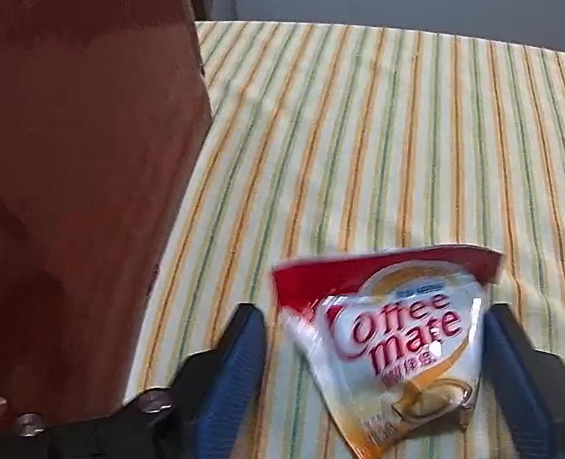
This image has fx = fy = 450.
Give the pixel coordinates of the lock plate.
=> No lock plate in this image.
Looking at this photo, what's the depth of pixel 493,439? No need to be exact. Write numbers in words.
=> Ten centimetres.
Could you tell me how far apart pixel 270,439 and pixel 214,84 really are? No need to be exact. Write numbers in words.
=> Fifteen centimetres.
